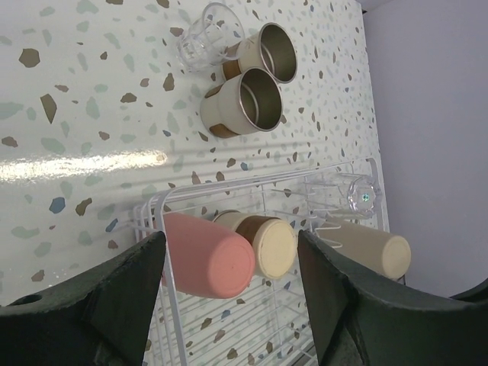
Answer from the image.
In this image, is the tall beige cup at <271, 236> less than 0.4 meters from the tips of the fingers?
Yes.
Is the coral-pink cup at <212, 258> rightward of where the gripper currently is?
No.
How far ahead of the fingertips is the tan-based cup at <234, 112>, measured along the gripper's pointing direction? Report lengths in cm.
21.2 centimeters.
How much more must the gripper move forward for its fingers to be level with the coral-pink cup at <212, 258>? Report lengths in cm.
3.3 centimeters.
